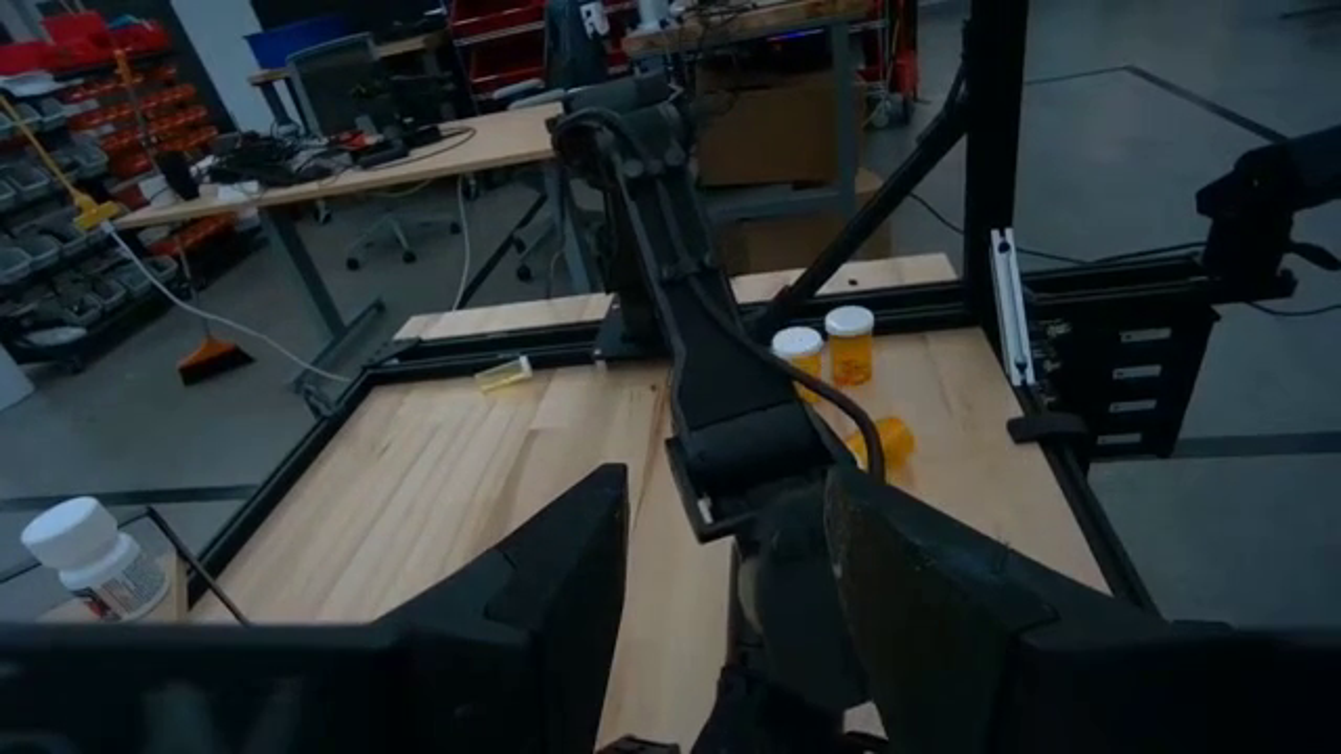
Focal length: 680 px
The overall length of the small white bottle works out to 7.3cm.
